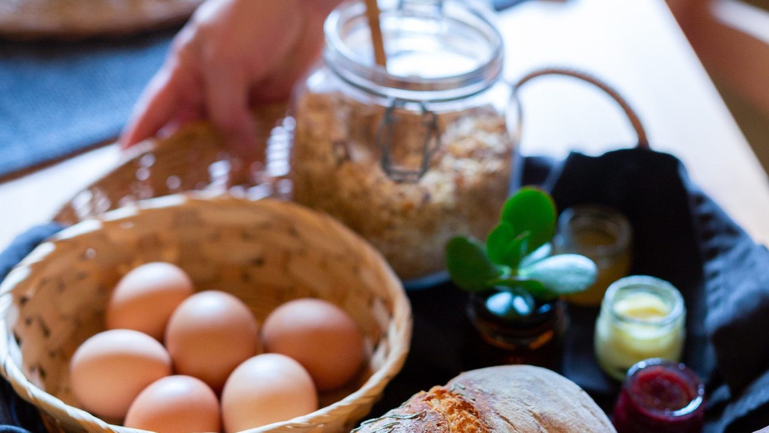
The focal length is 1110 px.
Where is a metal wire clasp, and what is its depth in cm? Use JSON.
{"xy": [388, 143], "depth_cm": 61.6}
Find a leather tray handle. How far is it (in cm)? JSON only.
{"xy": [588, 80], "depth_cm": 65.5}
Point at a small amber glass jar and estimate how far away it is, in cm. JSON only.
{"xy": [517, 334], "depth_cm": 56.8}
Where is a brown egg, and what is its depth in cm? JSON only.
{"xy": [210, 336], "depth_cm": 57.0}
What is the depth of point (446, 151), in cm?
62.3
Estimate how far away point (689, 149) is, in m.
0.783
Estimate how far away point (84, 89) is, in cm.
85.1
